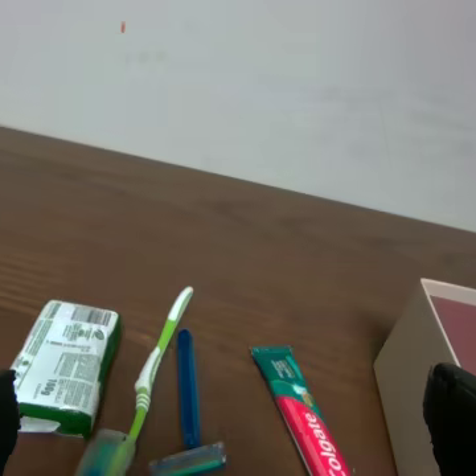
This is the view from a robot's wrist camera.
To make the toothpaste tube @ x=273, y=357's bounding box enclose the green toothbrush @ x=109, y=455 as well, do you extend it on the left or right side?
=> left
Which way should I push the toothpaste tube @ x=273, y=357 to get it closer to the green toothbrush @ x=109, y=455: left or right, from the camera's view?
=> left
